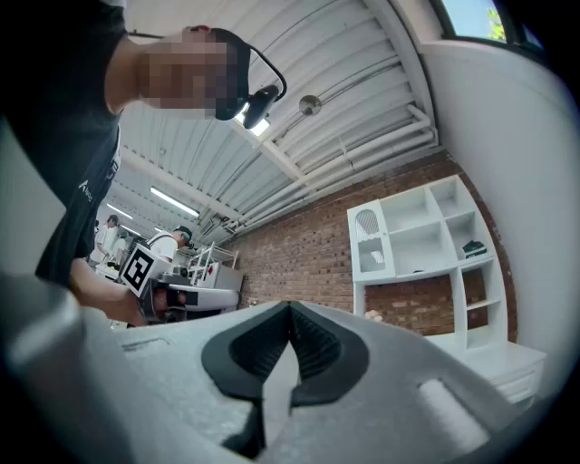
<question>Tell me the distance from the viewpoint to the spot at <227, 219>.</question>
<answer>About 359.0 cm.</answer>
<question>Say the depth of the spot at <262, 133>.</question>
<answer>About 150.0 cm.</answer>
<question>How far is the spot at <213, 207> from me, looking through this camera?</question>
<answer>About 293.2 cm.</answer>
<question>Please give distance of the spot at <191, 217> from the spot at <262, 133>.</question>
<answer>About 384.2 cm.</answer>
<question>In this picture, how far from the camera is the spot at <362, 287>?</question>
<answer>About 108.7 cm.</answer>
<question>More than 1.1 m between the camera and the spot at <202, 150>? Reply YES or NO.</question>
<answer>YES.</answer>
